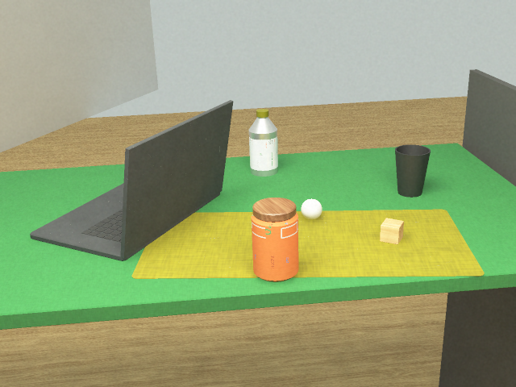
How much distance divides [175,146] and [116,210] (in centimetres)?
24.9

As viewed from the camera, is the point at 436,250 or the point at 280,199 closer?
the point at 280,199

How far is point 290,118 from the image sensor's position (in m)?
5.309

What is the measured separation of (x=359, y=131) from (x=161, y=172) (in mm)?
3941

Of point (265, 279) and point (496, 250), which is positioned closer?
point (265, 279)

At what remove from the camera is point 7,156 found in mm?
4590

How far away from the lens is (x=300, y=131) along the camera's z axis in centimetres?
496.0

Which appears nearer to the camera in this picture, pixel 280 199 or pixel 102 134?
pixel 280 199

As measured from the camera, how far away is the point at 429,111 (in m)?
5.378

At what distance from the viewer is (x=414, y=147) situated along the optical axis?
1356 mm

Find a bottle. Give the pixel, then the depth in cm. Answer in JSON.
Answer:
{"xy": [263, 146], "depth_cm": 145.9}

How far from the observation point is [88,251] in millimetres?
1140

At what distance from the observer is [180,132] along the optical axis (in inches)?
44.64

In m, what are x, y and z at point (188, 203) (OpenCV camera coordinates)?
(-0.144, 0.021, 1.258)

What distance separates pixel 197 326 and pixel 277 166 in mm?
1169

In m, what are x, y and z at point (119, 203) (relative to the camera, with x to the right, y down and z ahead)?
(-0.301, 0.022, 1.330)

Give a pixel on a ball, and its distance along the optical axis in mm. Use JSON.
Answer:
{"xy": [311, 209], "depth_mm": 1220}

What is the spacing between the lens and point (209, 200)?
4.412ft

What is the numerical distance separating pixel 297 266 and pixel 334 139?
3755mm
